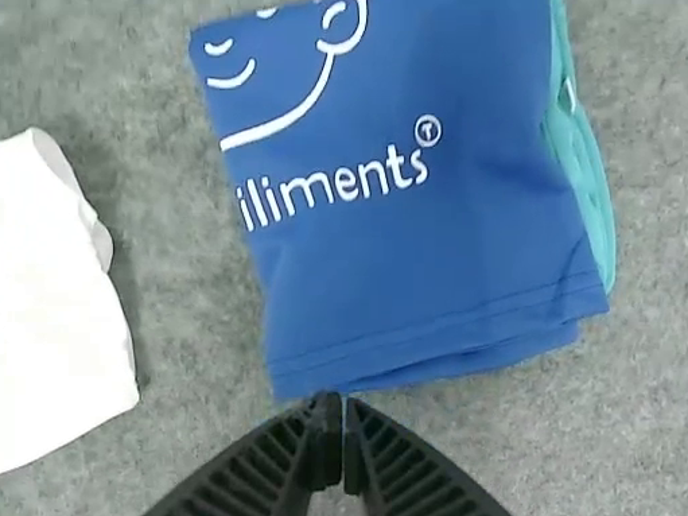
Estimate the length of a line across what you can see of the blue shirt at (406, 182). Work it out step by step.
Actual span ≈ 13.2 cm
Edges: (240, 215), (551, 155)
Span in the image = √((551 - 240)² + (215 - 155)²) = 317 px
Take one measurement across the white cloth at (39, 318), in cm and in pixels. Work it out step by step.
Actual span ≈ 14.5 cm
Edges: (39, 131), (39, 456)
Span in the image = 456 - 131 = 325 px
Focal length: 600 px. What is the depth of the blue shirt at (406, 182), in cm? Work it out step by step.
Depth = focal length × actual span / span in the image = 600 × 13.2 / 317 = 25.0 cm
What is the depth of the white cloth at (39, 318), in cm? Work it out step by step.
Depth = focal length × actual span / span in the image = 600 × 14.5 / 325 = 26.8 cm
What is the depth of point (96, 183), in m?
0.284
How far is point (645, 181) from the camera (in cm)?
30.7
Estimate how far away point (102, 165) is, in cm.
28.4
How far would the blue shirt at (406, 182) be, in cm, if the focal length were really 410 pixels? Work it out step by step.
Depth = focal length × actual span / span in the image = 410 × 13.2 / 317 = 17.1 cm
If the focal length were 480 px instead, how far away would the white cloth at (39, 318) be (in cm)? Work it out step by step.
Depth = focal length × actual span / span in the image = 480 × 14.5 / 325 = 21.4 cm
